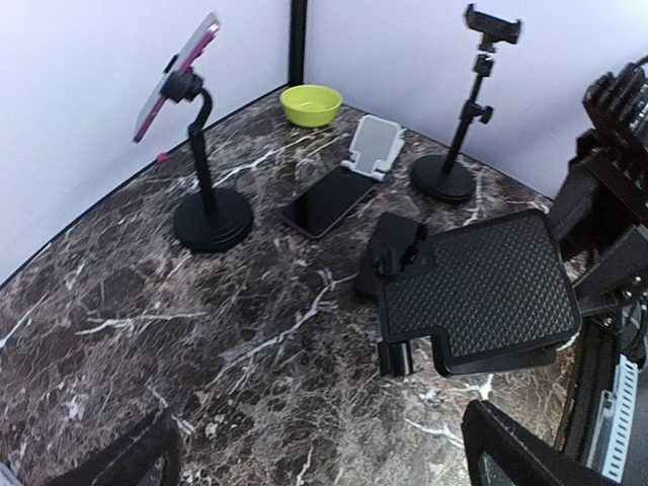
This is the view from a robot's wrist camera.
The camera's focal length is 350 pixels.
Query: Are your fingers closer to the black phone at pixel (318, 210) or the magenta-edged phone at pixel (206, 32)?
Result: magenta-edged phone
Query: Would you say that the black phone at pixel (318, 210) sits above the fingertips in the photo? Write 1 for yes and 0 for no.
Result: 1
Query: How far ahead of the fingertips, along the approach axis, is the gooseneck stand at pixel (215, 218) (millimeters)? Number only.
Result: 360
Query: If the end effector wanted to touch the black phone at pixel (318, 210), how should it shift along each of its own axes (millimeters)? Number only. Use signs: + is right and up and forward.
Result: [-1, -64, 396]
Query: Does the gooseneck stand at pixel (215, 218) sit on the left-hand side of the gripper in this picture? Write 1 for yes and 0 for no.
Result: 1
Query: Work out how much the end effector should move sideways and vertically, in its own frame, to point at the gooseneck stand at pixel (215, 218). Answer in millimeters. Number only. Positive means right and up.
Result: [-138, -63]
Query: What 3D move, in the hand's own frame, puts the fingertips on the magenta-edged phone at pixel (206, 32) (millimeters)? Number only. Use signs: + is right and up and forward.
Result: [-99, 152, 243]
